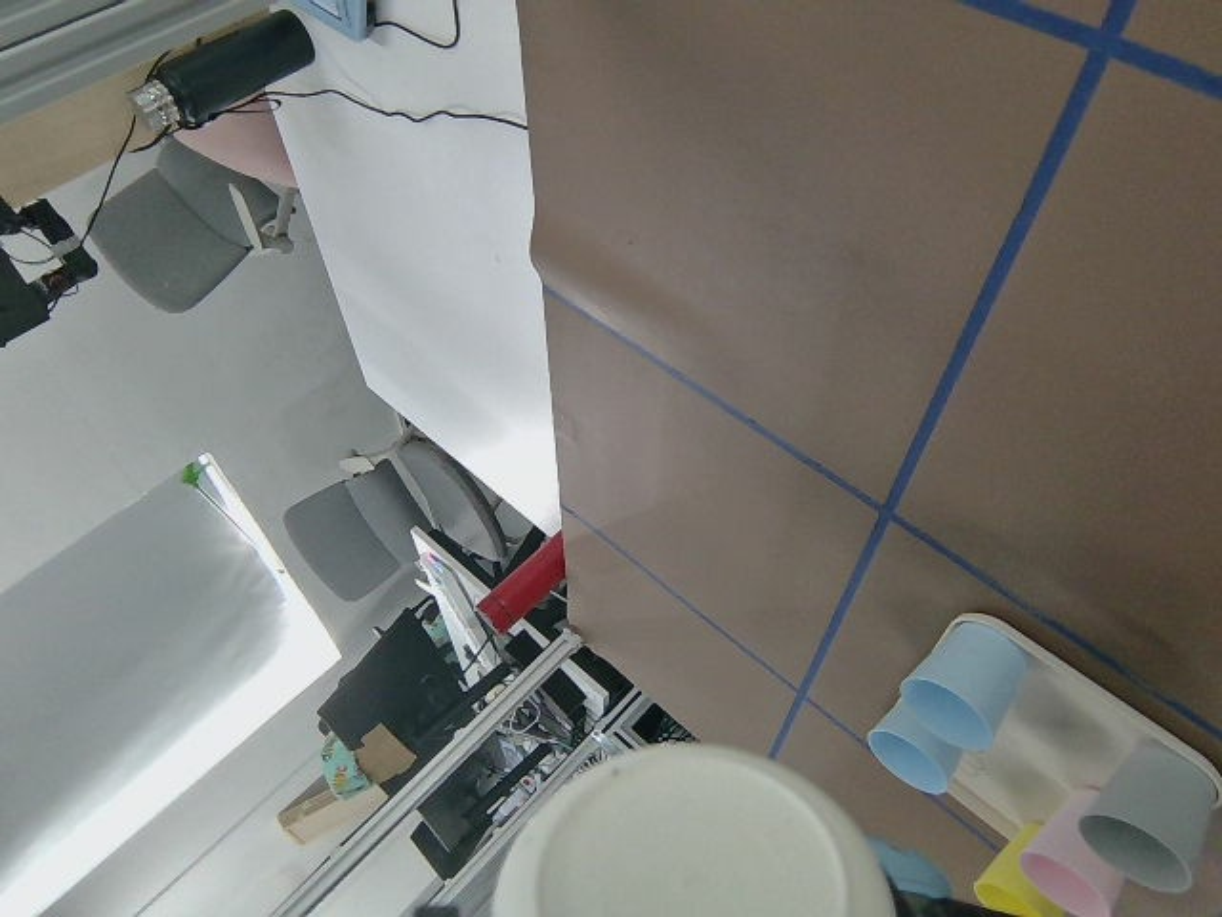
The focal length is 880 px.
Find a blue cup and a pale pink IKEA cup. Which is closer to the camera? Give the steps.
Blue cup: pixel (961, 692), depth ≈ 66.3 cm
Pale pink IKEA cup: pixel (1062, 868), depth ≈ 73.3 cm
Depths: 66.3 < 73.3
Closer: blue cup
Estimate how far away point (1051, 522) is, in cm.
60.4
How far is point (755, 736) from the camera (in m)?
1.229
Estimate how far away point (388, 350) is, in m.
1.601
